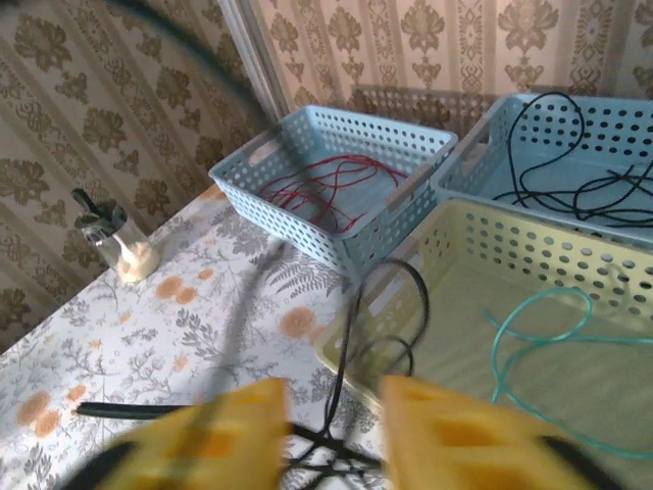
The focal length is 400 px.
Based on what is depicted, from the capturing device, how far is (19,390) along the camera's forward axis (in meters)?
0.49

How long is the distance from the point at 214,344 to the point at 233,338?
0.02 meters

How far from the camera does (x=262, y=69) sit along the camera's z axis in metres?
0.78

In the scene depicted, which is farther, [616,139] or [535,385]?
[616,139]

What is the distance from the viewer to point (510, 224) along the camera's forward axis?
1.187ft

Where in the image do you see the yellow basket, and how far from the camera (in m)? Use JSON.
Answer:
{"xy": [510, 245], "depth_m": 0.377}

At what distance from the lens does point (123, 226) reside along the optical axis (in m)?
0.54

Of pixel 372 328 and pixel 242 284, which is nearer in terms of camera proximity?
pixel 372 328

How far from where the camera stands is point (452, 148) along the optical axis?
1.517 ft

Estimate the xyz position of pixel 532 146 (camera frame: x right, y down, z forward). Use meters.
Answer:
(0.269, -0.130, 0.524)

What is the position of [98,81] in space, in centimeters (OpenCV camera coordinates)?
(-35.5, -25.1, 60.6)

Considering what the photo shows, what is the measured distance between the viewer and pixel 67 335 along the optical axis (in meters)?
0.54

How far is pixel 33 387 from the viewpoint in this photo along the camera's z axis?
486 millimetres

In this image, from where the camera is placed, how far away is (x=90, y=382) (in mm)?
468

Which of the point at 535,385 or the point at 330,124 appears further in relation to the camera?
the point at 330,124

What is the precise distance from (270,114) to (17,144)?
17.82 inches

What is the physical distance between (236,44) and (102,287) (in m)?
0.50

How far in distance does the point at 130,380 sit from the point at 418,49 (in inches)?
23.02
